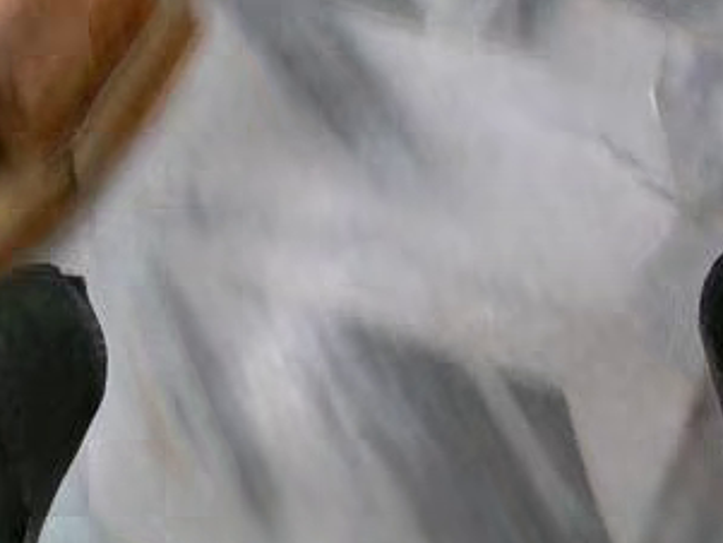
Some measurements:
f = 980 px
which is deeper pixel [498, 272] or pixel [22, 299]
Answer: pixel [498, 272]
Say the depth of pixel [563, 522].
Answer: 77.2 cm
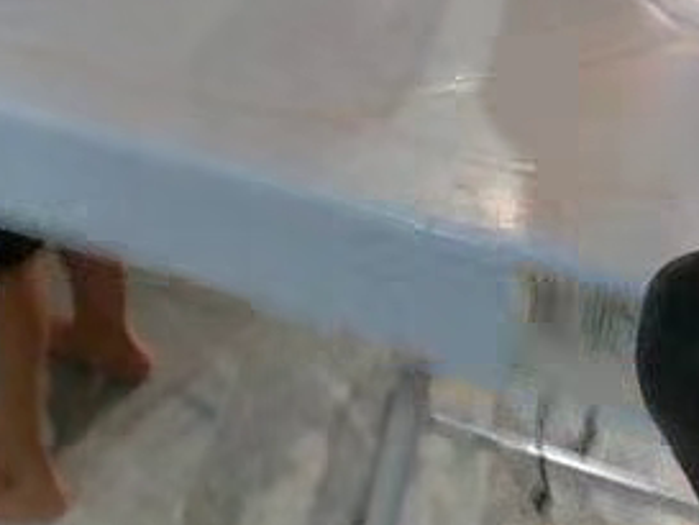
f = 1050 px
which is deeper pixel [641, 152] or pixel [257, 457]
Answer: pixel [257, 457]
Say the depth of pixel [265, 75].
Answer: 29.3 cm
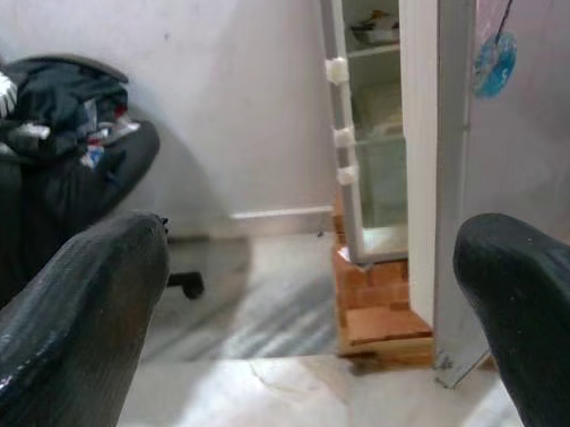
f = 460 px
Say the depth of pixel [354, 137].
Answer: 84.0 cm
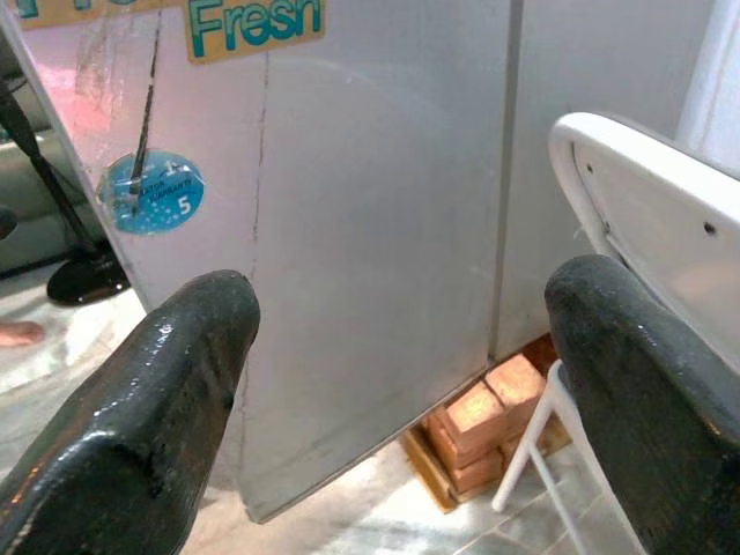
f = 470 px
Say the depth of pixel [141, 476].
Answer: 5.9 cm
